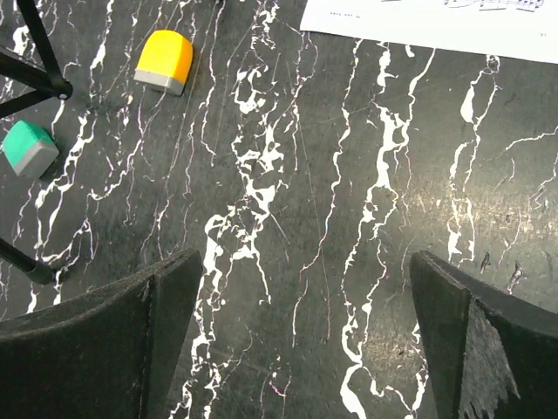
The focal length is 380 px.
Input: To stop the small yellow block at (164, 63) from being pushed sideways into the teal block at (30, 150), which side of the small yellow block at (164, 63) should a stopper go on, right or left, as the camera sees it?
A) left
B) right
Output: A
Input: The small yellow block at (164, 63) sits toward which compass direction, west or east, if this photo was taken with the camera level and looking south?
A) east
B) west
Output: A
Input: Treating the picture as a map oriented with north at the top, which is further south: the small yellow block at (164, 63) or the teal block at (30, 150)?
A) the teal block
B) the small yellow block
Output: A
